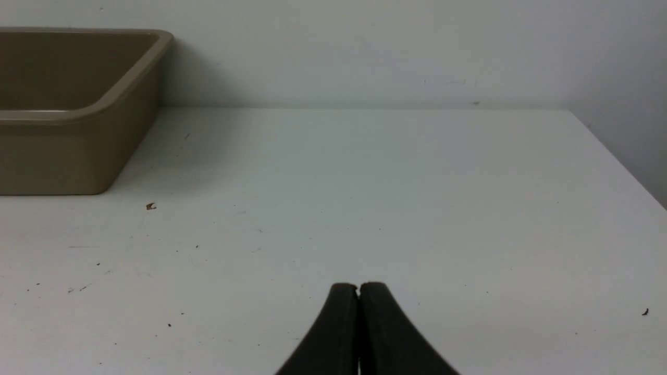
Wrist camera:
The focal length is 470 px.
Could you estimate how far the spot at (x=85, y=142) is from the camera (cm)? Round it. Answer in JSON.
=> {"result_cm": 38}
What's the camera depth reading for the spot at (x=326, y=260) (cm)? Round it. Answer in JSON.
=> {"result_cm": 36}
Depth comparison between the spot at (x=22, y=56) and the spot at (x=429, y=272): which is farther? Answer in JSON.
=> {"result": "spot at (x=22, y=56)"}
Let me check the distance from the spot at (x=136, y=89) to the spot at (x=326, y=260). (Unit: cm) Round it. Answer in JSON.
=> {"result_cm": 25}
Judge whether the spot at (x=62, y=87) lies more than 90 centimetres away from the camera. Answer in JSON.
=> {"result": false}
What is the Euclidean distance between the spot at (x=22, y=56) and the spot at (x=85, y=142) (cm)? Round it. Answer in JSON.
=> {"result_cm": 23}
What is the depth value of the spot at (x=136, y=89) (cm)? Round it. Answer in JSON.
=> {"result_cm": 45}
